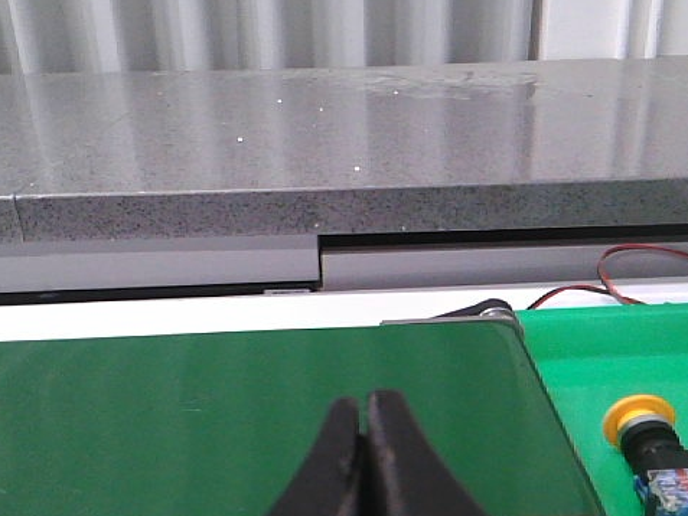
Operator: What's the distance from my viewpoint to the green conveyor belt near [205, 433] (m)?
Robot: 0.319
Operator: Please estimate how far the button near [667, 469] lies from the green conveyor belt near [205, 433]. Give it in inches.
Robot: 8.6
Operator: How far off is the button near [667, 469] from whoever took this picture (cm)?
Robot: 33.9
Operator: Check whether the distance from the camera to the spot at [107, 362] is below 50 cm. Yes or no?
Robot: yes
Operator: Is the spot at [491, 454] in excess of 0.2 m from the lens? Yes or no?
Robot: yes
